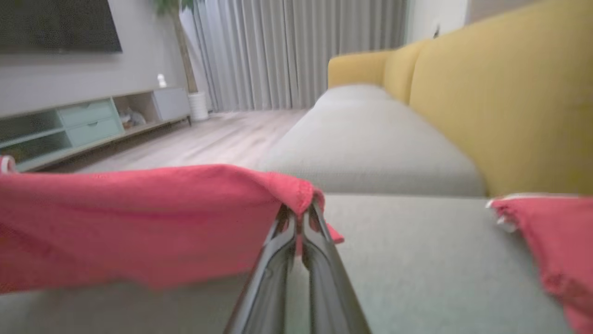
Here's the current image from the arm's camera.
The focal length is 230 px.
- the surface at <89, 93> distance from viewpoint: 2.00 m.
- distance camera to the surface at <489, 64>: 0.54 m.
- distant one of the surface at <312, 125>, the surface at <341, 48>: The surface at <341, 48>.
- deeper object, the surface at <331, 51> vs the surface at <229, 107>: The surface at <229, 107>.
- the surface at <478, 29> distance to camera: 0.65 m.
